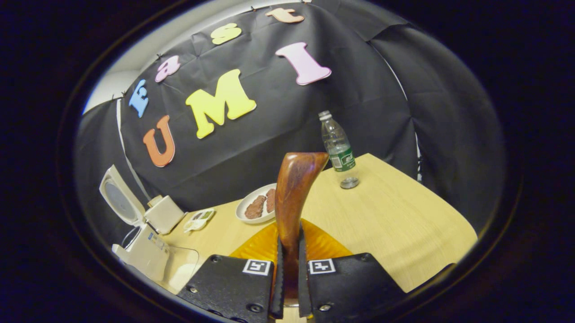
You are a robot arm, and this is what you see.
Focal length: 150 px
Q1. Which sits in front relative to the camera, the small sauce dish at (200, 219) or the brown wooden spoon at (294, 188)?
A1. the brown wooden spoon

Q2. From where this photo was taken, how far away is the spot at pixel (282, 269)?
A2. 6.3 cm

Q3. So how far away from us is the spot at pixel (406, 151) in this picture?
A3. 60.9 cm

